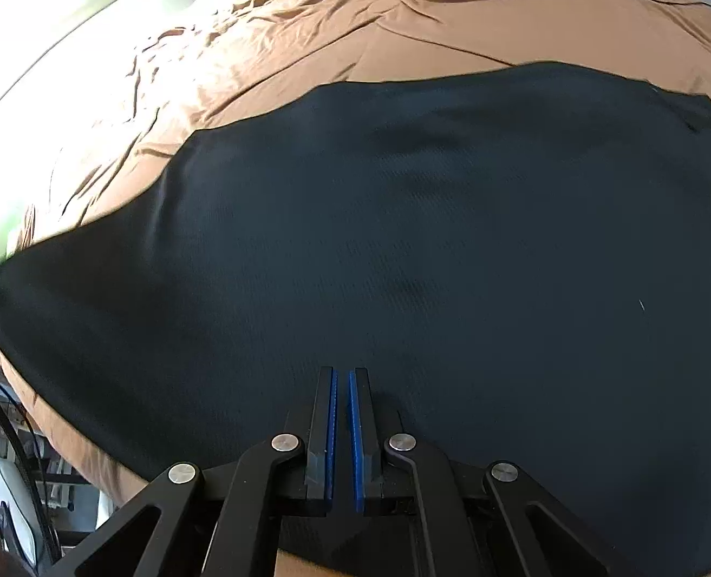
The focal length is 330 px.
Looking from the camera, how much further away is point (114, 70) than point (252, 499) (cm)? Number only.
62.0
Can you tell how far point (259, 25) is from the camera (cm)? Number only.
50.5
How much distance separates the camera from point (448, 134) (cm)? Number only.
19.1
